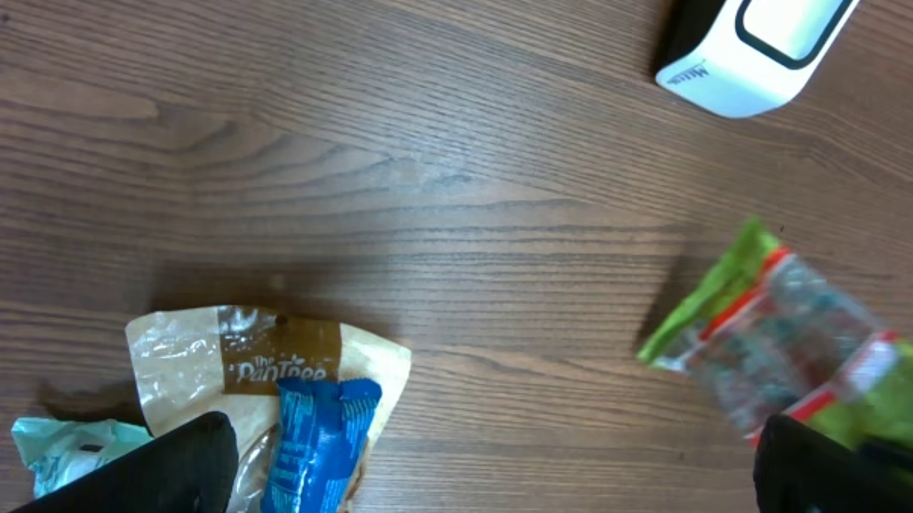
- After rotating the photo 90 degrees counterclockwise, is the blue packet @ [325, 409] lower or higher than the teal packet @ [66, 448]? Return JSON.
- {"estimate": "higher"}
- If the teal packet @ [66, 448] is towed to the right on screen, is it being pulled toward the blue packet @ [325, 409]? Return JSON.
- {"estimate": "yes"}
